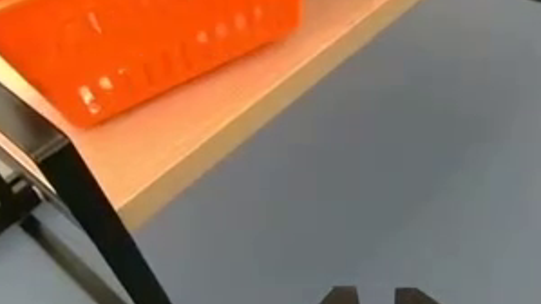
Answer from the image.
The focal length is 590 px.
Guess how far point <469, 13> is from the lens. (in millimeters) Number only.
479
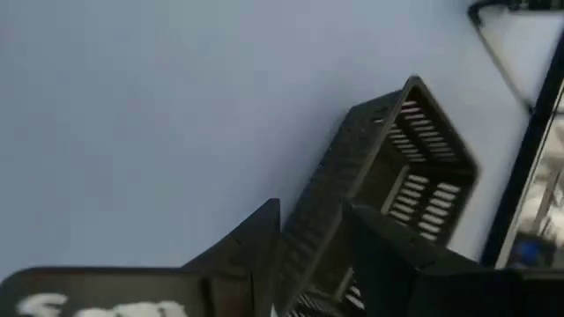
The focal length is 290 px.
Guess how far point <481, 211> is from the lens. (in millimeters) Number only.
332
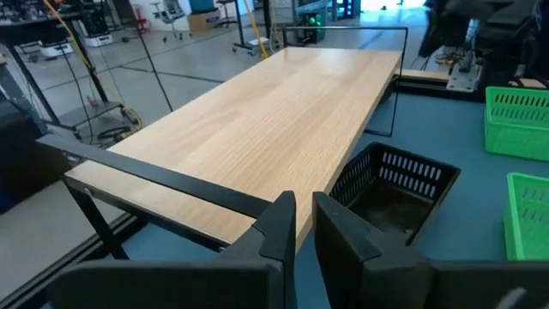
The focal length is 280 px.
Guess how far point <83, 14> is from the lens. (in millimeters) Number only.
2277
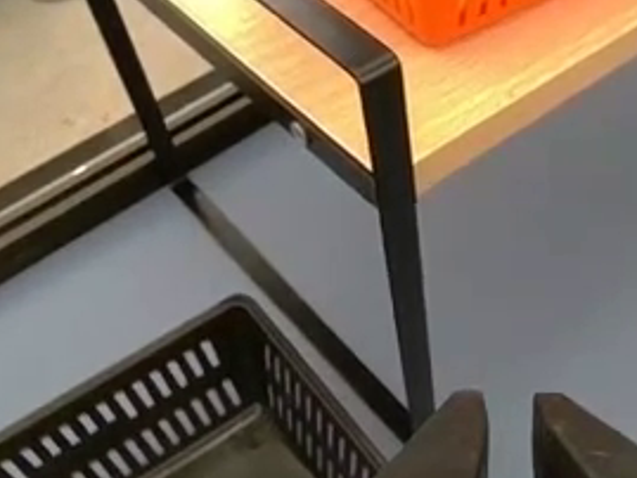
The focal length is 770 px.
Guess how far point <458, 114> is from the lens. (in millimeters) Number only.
200
